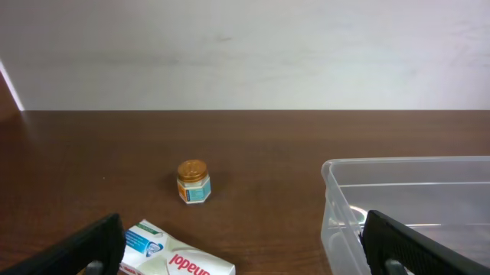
Move the jaws to point at the white toothpaste box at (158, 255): how far each way? In cm, please. Number only. Positive means right and up. -> -8.4, -13.5
How far does the hand have to reach forward to get level with the container at (429, 191)? In cm, please. Number only. -> 16.2
Tell me if the jar is further right than the fingers. -> no
Where does the container at (429, 191) sit laterally compared with the fingertips? In cm, please. Number only. Count right as positive. -> 21.7
Along the approach direction, how far must the gripper still advance to reach the white toothpaste box? In cm, please. Number only. -> 9.4
Tell me how much farther the gripper must advance to line up with the jar. In cm, please. Number only. -> 20.0
